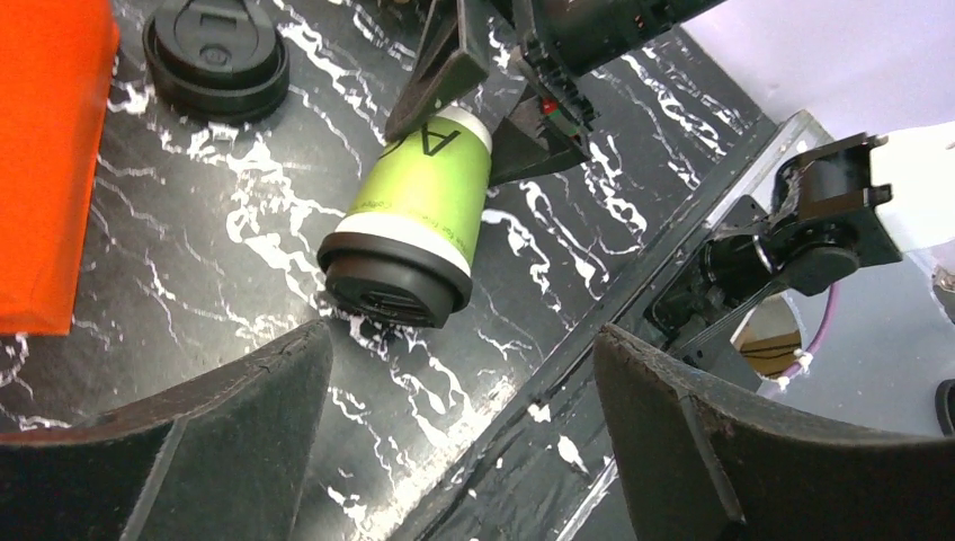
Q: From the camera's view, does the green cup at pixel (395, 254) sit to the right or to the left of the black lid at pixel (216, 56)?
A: right
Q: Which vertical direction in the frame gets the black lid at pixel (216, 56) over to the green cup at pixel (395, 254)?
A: down
